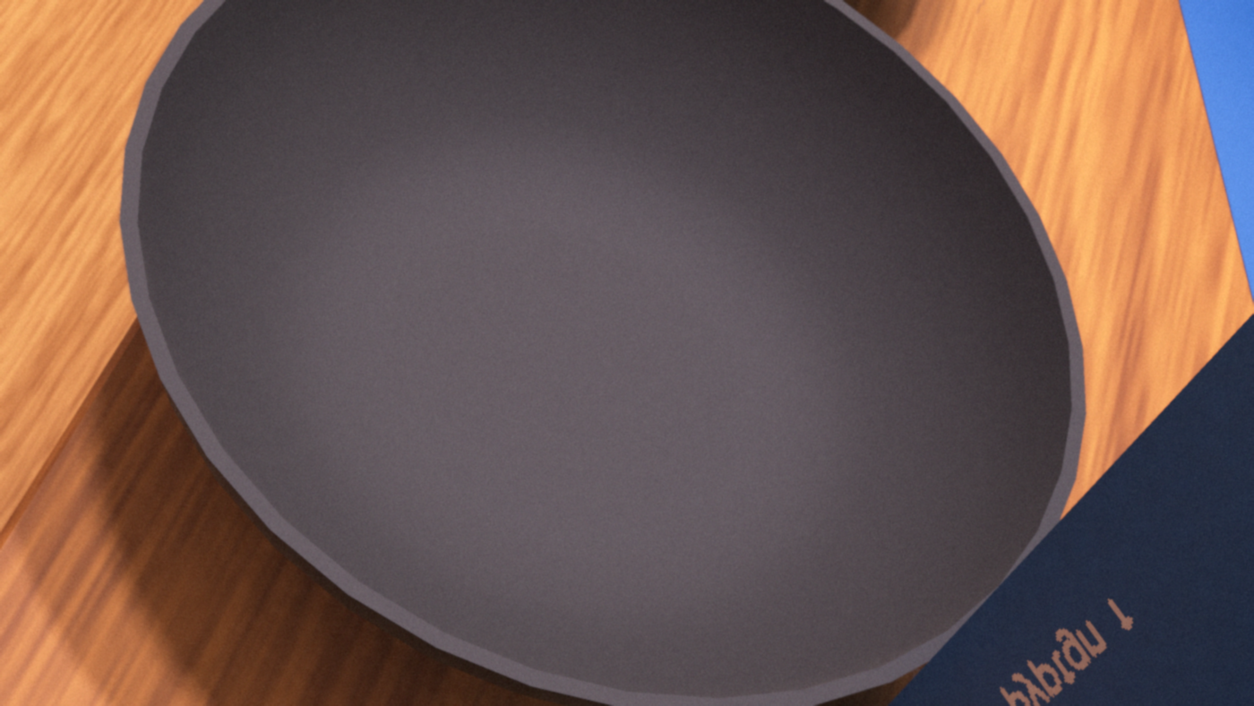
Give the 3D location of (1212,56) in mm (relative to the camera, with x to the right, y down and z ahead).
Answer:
(150, -76, 549)

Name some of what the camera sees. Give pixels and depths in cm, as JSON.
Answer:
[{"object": "bowl", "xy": [606, 332], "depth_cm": 43.1}]

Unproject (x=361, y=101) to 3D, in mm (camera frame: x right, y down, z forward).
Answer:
(-53, -50, 429)

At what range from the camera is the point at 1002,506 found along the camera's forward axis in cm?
39.9

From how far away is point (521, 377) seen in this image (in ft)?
1.372

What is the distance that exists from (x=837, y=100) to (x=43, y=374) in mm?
781

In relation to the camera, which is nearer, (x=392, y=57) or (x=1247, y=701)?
(x=1247, y=701)

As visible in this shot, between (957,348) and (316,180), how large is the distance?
0.432 feet

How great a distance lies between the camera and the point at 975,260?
0.435 metres

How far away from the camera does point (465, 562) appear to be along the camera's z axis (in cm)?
39.0

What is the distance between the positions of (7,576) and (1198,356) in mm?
267

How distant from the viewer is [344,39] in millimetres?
425

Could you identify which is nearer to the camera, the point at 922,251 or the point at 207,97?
the point at 207,97

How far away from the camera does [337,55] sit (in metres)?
0.424

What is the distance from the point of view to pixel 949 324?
1.423 feet

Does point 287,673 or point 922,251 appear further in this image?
point 922,251

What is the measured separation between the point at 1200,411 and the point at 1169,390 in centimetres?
20.3

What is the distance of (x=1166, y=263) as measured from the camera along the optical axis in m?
0.500
